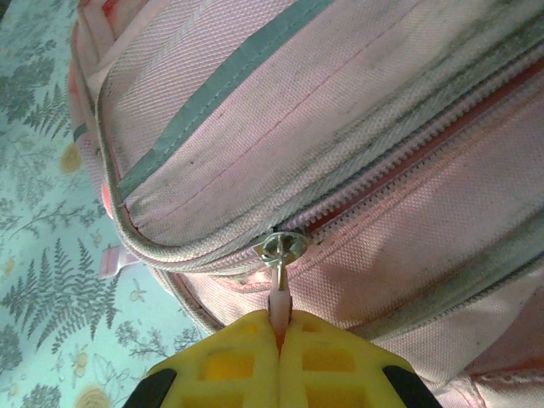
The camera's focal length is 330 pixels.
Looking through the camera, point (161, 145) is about 12 cm away.
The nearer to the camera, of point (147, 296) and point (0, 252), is point (147, 296).
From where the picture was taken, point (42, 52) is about 47 cm away.
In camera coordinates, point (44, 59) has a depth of 46 cm.
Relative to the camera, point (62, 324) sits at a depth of 28 cm.
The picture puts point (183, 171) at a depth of 11 cm.
